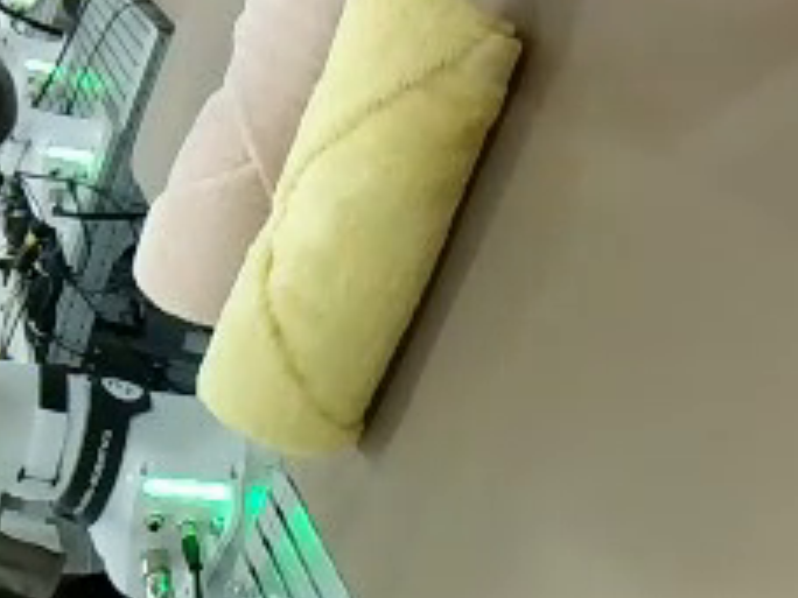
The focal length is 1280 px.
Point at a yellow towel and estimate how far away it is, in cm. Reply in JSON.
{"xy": [407, 99], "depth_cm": 50.4}
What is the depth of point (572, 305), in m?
0.46
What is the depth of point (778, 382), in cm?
35.6
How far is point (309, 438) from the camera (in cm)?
56.8
